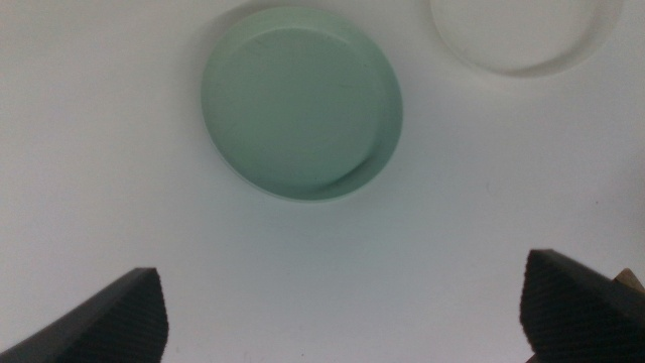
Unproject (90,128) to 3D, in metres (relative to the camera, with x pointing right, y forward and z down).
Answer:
(-0.193, 0.383, -0.044)

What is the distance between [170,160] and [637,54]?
533 millimetres

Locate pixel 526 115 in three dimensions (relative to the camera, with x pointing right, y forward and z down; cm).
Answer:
(21.6, 48.4, -7.0)

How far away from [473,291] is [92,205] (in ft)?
1.112

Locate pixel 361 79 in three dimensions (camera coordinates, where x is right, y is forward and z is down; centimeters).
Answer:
(3.9, 45.7, -10.3)

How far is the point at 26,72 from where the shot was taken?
38.1 centimetres

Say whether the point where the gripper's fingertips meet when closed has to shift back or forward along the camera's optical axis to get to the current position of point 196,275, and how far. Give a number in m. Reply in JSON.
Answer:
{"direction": "forward", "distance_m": 0.255}

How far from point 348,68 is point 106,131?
0.757 ft

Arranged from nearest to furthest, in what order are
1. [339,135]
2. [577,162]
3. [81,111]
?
[81,111] → [339,135] → [577,162]

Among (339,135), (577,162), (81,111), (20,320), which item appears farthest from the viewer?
(577,162)

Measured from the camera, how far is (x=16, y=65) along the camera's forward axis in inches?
15.00

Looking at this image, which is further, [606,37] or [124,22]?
[606,37]

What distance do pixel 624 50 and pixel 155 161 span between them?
52.8 centimetres

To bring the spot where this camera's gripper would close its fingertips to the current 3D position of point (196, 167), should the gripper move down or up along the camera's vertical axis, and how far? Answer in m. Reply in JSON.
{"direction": "up", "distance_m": 0.043}

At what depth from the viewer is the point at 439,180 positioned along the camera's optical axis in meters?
0.444

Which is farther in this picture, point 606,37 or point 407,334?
point 606,37

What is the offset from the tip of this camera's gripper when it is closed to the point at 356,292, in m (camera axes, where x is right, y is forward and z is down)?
(0.026, 0.280, 0.066)

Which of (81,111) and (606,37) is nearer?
(81,111)

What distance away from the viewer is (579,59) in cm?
50.8

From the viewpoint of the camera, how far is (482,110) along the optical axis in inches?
18.68

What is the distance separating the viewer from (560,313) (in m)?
0.102

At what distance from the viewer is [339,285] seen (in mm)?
398

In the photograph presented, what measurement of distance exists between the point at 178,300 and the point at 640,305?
33.9 cm

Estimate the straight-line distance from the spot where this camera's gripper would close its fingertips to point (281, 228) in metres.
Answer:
0.283

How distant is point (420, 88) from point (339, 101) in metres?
0.092

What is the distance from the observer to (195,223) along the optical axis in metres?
0.384

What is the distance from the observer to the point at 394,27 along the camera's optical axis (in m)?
0.485
